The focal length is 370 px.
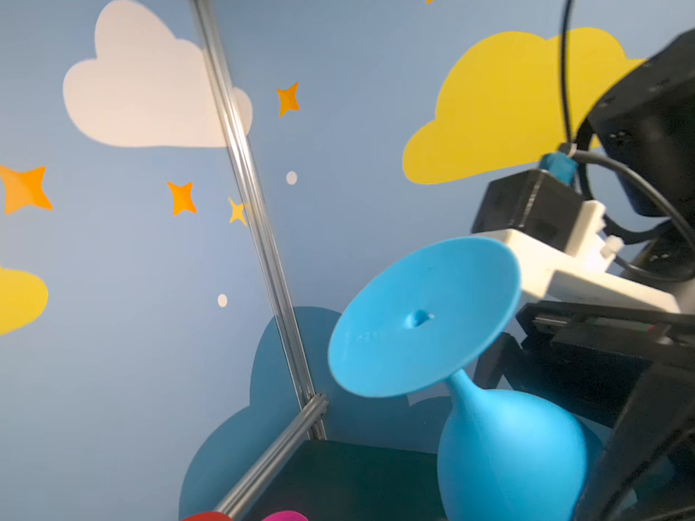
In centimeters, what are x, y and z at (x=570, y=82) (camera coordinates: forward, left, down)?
(60.6, -30.2, -22.1)

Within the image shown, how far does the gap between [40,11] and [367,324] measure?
2.093 feet

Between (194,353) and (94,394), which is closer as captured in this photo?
(94,394)

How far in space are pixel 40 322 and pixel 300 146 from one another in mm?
533

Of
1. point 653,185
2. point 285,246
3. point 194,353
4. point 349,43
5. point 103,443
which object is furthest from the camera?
point 285,246

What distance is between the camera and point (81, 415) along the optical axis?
0.453m

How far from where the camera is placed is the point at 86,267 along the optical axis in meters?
0.497

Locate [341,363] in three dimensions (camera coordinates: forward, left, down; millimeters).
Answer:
(142, 3, 38)

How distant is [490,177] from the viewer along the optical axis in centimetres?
66.7

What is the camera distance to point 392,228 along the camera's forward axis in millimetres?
747

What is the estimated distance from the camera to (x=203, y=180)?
28.54 inches

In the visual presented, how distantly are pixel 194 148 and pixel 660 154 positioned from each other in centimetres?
68.7

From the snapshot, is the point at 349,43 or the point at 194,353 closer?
the point at 194,353

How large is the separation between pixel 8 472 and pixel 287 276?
0.589 meters

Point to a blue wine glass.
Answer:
(507, 475)

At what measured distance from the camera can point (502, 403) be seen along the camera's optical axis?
0.155 metres

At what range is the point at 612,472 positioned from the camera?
0.479 ft

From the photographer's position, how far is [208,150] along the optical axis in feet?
2.458
